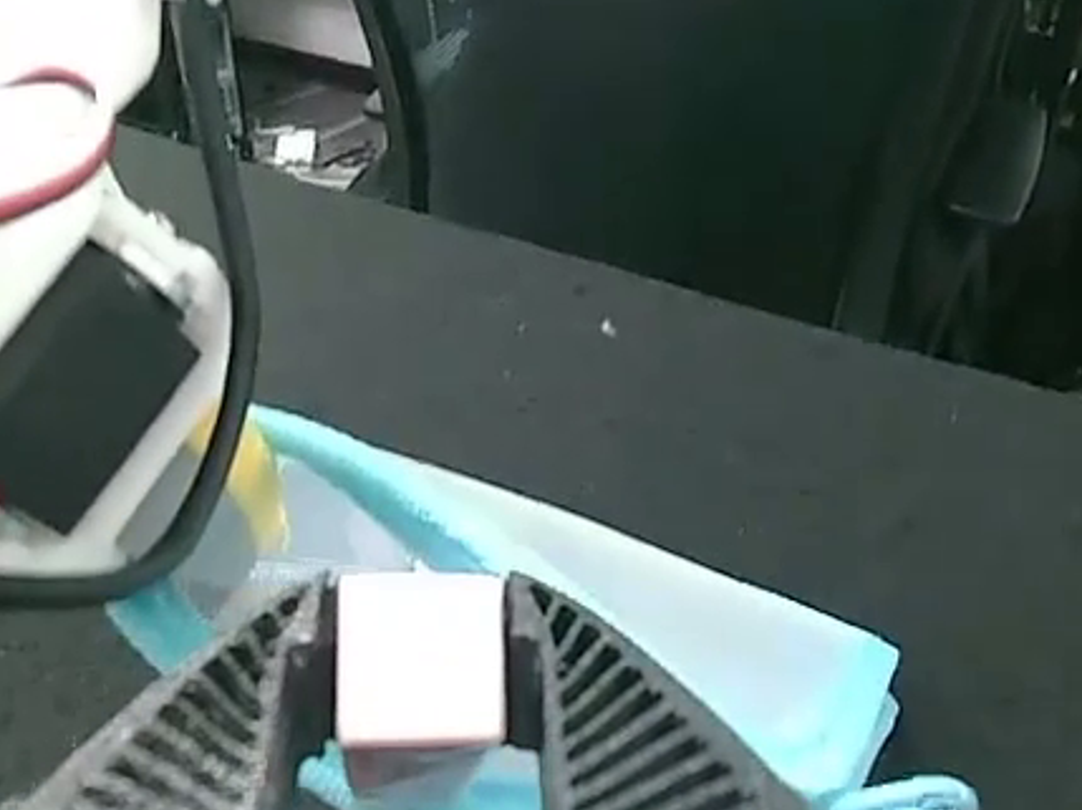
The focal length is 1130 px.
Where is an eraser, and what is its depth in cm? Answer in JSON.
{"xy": [422, 682], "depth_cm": 12.0}
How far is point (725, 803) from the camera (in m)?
0.092
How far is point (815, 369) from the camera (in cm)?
43.9
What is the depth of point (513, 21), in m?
0.757
